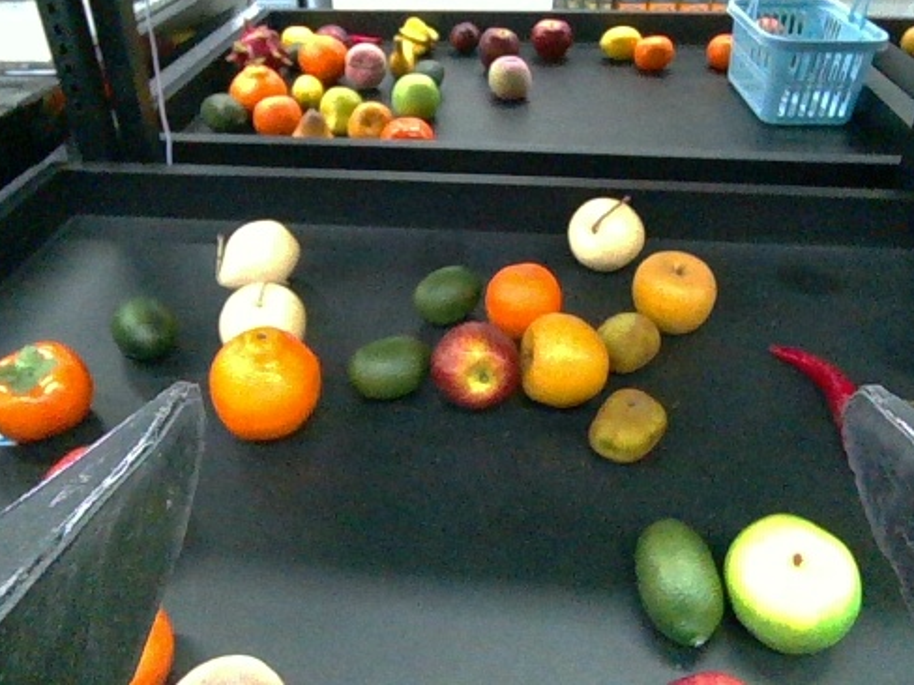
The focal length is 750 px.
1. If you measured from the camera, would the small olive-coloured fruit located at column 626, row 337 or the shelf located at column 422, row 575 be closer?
shelf
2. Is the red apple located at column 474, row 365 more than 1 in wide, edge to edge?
yes
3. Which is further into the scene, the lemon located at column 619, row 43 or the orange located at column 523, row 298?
lemon
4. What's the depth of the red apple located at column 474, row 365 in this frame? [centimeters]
66.0
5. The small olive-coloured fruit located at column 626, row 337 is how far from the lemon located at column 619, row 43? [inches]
41.5
